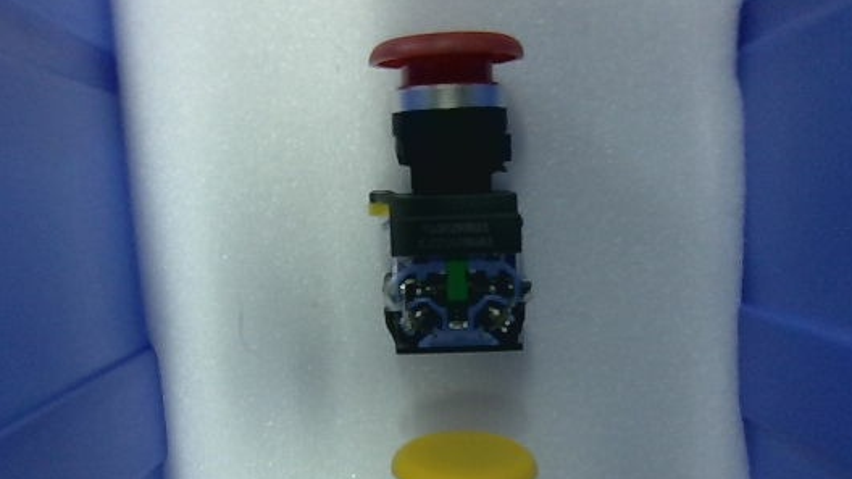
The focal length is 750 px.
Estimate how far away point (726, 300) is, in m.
0.211
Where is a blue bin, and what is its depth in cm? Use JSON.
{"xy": [29, 424], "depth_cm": 15.2}
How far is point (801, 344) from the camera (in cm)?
18.0
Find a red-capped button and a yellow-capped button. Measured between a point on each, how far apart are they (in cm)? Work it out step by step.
Red-capped button: pixel (455, 55), depth ≈ 17.6 cm
Yellow-capped button: pixel (463, 470), depth ≈ 19.7 cm
Gap in the image plane ≈ 10.2 cm
Depth gap = 19.7 - 17.6 = 2.1 cm
Distance = sqrt(gap in the image plane^2 + depth gap^2) = sqrt(10.2^2 + 2.1^2) = 10.4 cm
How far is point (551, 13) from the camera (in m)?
0.204
